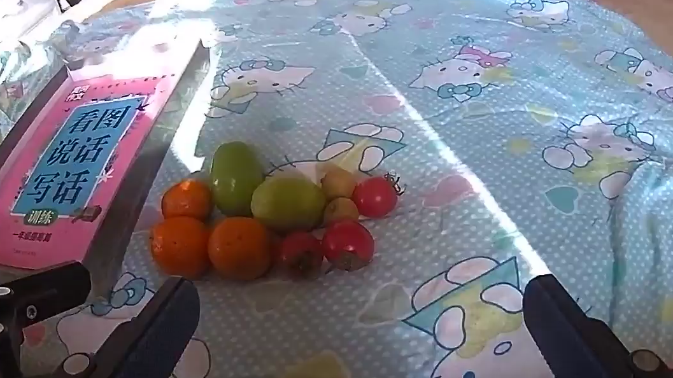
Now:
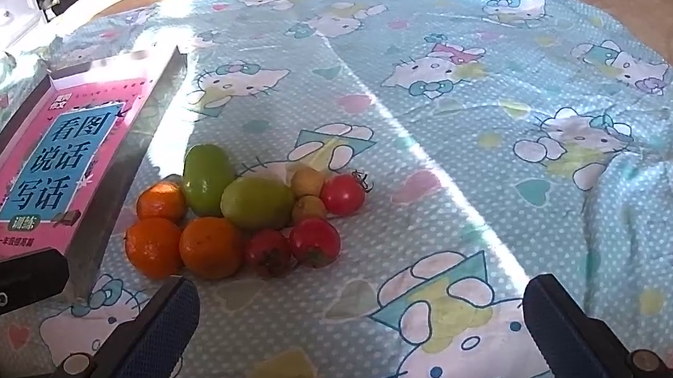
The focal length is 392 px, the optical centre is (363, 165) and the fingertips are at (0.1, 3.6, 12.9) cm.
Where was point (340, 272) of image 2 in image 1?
[374, 275]
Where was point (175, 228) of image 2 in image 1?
[202, 228]
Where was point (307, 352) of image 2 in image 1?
[340, 356]
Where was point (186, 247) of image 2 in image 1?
[216, 248]
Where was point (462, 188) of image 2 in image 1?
[494, 193]
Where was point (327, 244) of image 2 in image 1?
[361, 247]
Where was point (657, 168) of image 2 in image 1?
out of view
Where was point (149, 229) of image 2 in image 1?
[176, 228]
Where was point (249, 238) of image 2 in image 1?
[281, 240]
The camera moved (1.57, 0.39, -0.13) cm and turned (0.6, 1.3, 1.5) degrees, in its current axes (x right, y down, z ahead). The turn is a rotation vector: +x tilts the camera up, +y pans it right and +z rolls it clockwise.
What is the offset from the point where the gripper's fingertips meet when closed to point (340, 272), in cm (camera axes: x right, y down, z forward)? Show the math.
Match in image 1: (374, 275)
Lens distortion: small
Corrected for the turn = (374, 275) rotated by (-0.6, -1.3, -1.5) degrees = (368, 279)
Disparity in x = 368 - 340 = 28 px
Pixels from centre = 368 - 363 = 5 px
Depth = (focal length · move right - pixels from centre · move ahead) / disparity = (392 · 1.57 - 5 · (-0.13)) / 28 = (615.44 - (-0.65)) / 28 = 616.09 / 28 = 22.0 cm
Right of the camera = (x - centre x) · depth / focal length = (340 - 363) · 22.0 / 392 = -1.3 cm
Down from the camera = (y - centre y) · depth / focal length = (272 - 165) · 22.0 / 392 = 6.0 cm
Offset = (right, down, depth) - fingertips = (-1.3, 6.0, 22.0) - (0.1, 3.6, 12.9) = (-1.4, 2.4, 9.1) cm
Between the fingers? no
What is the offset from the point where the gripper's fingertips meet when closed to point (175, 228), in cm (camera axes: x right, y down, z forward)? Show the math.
Match in image 1: (202, 228)
Lens distortion: too large to triangulate
Depth by eye ≈ 23.0 cm
Right of the camera ≈ -12.2 cm
Down from the camera ≈ 4.1 cm
Offset = (right, down, depth) - fingertips = (-12.2, 4.1, 23.0) - (0.1, 3.6, 12.9) = (-12.3, 0.5, 10.1) cm
Between the fingers? no
